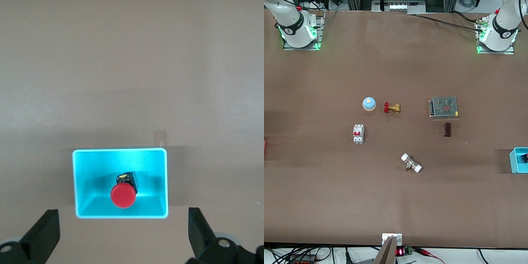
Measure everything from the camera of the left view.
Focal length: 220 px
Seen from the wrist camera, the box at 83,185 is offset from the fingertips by 0.08 m to the left.
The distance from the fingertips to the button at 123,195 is 0.17 m.
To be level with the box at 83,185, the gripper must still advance 0.20 m.
